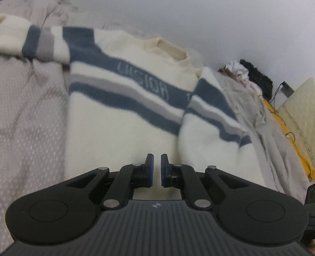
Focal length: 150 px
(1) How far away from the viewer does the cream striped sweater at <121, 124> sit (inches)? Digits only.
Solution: 7.6
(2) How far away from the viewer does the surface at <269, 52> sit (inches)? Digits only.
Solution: 39.9
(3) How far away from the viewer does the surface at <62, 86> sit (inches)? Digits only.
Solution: 7.3
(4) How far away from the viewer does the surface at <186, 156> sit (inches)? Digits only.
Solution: 8.8
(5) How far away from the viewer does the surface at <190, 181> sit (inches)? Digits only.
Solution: 3.3
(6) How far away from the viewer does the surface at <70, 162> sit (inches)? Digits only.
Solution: 5.1
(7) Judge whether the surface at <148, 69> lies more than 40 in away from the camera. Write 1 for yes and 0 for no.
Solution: 0
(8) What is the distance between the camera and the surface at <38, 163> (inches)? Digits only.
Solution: 4.6
